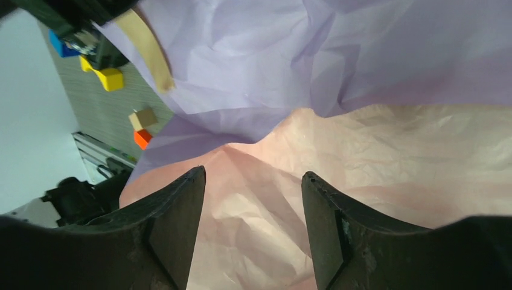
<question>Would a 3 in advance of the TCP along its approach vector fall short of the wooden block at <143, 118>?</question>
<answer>yes</answer>
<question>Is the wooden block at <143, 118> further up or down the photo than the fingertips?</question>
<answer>The wooden block at <143, 118> is further up in the photo.</answer>
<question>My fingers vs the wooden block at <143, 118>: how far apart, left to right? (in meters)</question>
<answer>0.157 m left, approximately.</answer>
